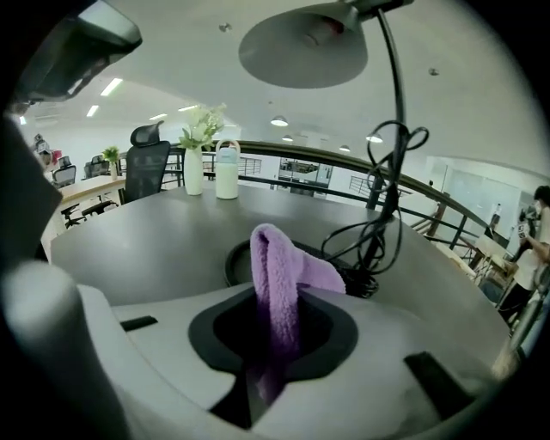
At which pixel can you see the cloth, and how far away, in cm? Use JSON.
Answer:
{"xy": [277, 275], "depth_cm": 7.9}

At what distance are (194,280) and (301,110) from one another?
5981mm

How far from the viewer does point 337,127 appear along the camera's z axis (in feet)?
16.072

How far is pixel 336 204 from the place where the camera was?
65.6 cm

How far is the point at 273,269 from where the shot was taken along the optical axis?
0.082m

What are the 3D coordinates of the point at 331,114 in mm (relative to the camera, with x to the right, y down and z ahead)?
(2271, -4118, 4192)

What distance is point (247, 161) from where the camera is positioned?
5991 mm

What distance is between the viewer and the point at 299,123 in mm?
5198

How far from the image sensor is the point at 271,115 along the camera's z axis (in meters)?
4.519

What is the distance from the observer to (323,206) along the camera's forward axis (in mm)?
585

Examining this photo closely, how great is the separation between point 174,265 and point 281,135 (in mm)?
7632

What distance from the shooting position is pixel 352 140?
5233 mm

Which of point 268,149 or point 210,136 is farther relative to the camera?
point 268,149

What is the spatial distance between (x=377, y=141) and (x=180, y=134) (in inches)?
325.61

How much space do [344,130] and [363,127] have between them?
0.928 meters

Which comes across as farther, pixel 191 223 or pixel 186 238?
pixel 191 223

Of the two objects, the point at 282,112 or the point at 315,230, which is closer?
the point at 315,230

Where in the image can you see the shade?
(302, 43)

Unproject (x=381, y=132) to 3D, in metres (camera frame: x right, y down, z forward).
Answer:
(3.905, -3.091, 3.467)
